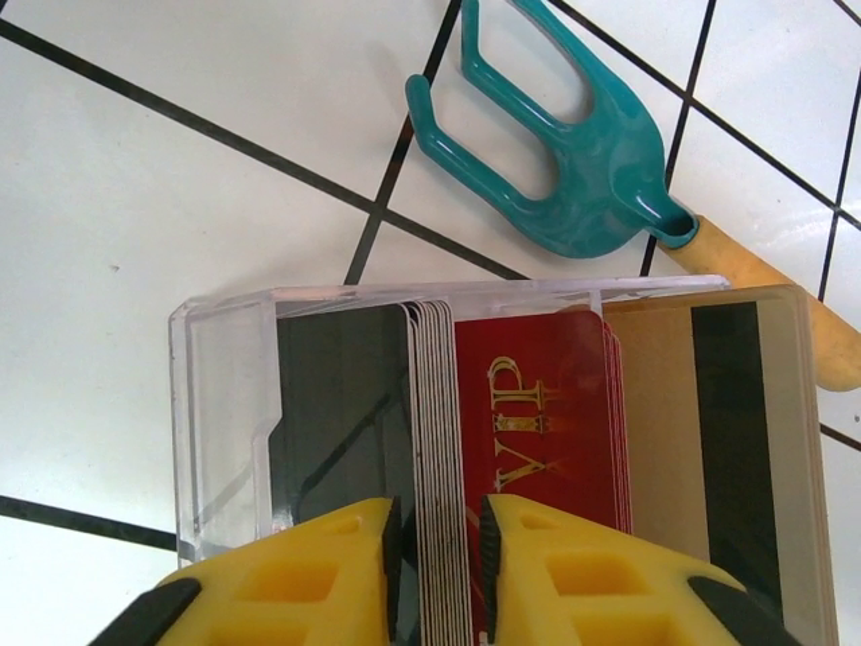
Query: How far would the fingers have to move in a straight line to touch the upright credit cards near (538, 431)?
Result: 24 mm
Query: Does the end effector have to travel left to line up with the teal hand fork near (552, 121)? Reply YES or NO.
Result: NO
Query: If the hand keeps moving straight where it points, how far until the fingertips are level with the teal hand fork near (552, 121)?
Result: 117 mm
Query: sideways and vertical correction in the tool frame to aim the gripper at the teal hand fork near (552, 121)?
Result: 37 mm to the right, 56 mm up
